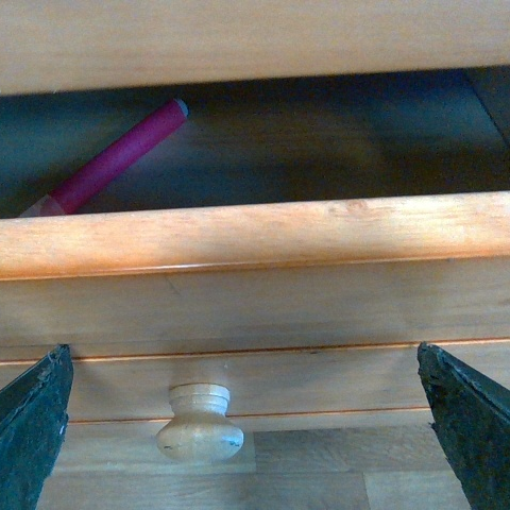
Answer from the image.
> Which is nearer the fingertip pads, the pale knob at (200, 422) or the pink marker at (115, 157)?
the pale knob
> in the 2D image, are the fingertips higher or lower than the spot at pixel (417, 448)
higher
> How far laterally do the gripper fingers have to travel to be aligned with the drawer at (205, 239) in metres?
0.008 m left
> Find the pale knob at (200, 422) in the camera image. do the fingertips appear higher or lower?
higher
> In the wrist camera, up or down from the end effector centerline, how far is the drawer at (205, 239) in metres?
0.038 m up
